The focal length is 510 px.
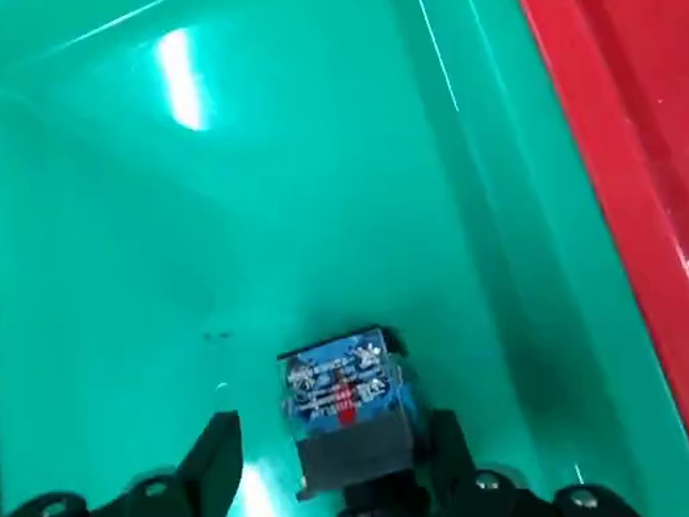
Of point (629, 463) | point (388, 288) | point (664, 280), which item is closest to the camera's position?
point (629, 463)

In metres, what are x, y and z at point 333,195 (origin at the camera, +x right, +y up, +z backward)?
(-0.004, 0.023, -0.184)

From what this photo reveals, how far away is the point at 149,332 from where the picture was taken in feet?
0.649

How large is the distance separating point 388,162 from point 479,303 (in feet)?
0.191

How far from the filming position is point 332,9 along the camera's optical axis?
0.642 feet

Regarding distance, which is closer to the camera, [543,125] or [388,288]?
[543,125]

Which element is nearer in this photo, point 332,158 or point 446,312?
point 446,312

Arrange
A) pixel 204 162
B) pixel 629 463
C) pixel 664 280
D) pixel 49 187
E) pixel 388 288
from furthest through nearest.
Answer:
pixel 49 187 → pixel 204 162 → pixel 388 288 → pixel 664 280 → pixel 629 463

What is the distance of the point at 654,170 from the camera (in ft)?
0.504

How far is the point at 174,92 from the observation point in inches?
8.33

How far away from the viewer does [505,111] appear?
145 millimetres

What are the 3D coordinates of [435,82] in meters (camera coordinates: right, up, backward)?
(0.033, 0.063, -0.178)

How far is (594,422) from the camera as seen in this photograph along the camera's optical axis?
13.4cm

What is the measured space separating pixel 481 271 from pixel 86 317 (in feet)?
0.509

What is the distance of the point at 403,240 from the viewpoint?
0.570 ft

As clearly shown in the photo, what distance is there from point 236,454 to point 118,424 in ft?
0.240

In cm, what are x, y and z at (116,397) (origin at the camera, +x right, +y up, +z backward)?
(-8.7, -5.3, -19.7)

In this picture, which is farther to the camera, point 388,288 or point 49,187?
point 49,187

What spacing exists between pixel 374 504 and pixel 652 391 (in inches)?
3.05

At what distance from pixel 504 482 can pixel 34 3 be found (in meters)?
0.248

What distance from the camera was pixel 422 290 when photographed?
169 mm

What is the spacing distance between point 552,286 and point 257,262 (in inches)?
4.05

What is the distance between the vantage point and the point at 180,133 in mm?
208
